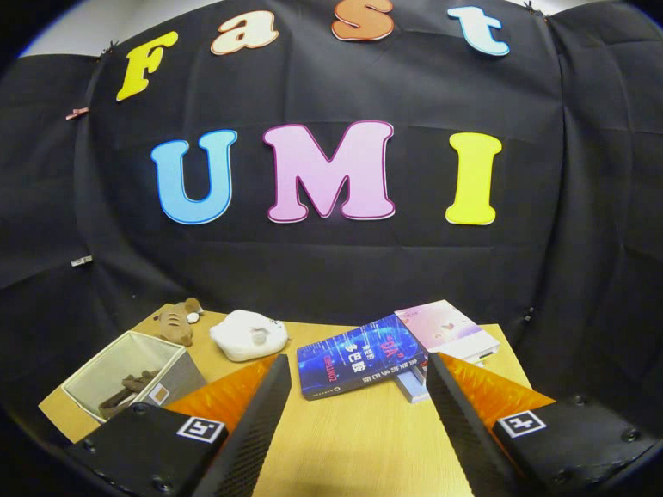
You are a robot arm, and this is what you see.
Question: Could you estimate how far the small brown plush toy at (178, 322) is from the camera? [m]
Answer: The depth is 0.757 metres.

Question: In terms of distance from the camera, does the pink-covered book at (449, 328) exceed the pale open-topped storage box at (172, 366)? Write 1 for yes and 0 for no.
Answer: 1

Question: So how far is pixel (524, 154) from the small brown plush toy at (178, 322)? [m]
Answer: 1.206 metres

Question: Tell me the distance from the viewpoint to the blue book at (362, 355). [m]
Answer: That's 0.567 metres.

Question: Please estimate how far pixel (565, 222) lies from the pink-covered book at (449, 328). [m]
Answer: It's about 0.577 metres.

